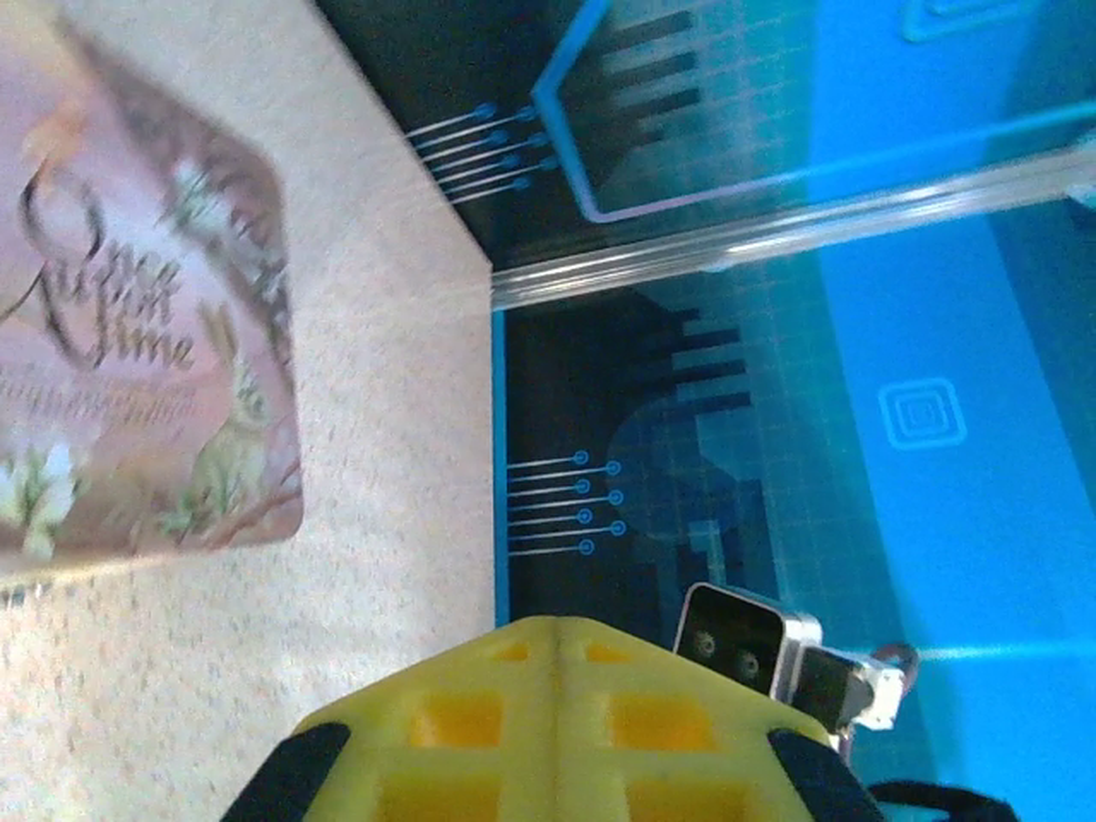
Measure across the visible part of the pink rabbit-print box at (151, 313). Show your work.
Real size ≈ 17.1 cm
Opposite edges: (151, 84), (151, 555)
Apparent size = 555 − 84 = 471 px
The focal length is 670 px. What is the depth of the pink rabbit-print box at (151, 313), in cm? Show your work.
Distance from the camera = focal length × real size ÷ apparent size = 670 × 17.1 ÷ 471 = 24.3 cm
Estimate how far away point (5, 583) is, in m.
0.173
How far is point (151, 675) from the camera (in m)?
0.305
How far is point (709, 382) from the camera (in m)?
0.818
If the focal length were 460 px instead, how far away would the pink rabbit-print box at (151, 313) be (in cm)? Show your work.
Distance from the camera = focal length × real size ÷ apparent size = 460 × 17.1 ÷ 471 = 16.7 cm
